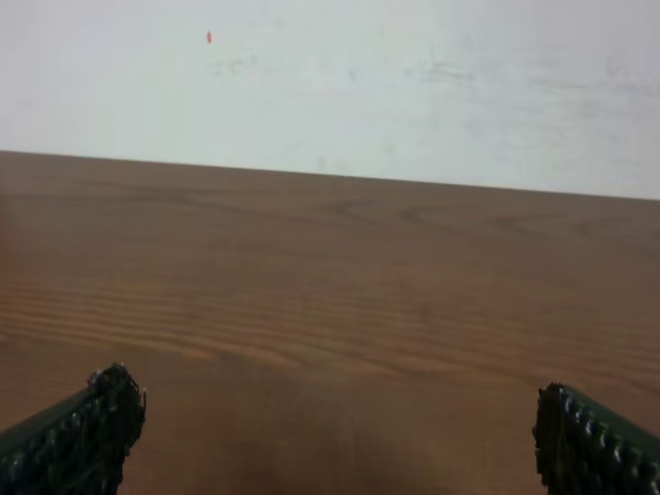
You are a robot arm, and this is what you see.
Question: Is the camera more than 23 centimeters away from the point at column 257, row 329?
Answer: Yes

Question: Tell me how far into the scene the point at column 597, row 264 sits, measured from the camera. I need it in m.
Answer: 0.448 meters or so.

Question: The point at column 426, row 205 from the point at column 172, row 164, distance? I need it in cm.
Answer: I'd say 34.6 centimeters.

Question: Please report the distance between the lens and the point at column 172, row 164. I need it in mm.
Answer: It's roughly 614 millimeters from the lens.

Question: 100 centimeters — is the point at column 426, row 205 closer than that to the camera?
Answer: Yes

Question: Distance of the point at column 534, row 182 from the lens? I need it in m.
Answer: Around 0.590 meters.

